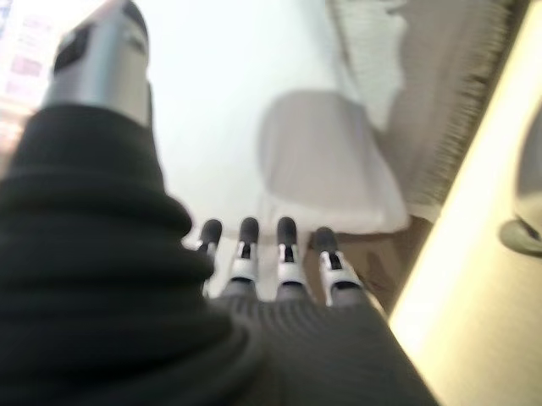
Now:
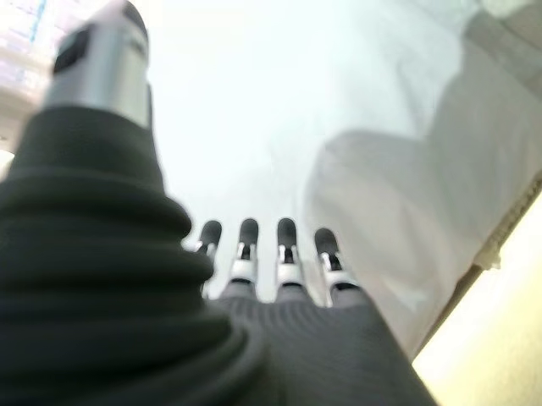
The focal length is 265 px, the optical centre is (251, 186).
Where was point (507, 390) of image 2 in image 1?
[477, 333]
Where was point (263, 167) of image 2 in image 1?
[230, 163]
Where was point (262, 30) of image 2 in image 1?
[212, 42]
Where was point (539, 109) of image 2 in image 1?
[449, 83]
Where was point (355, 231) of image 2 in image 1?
[317, 204]
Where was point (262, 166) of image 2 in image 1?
[230, 161]
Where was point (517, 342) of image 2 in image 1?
[477, 288]
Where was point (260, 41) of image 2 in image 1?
[211, 53]
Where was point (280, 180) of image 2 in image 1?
[247, 171]
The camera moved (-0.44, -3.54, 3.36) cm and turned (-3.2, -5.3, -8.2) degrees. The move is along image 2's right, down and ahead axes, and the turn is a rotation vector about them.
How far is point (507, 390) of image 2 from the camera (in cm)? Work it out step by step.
Match in image 1: (477, 333)
Lens distortion: too large to triangulate
Estimated depth ≈ 45.1 cm
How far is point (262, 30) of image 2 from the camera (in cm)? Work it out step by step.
Match in image 1: (212, 42)
Lens distortion: small
Without the rotation = (212, 42) rotated by (3.2, 5.3, 8.2) degrees = (258, 21)
Parallax in y = 21 - 30 = -9 px, too small to triangulate
Estimated depth ≈ 43.7 cm
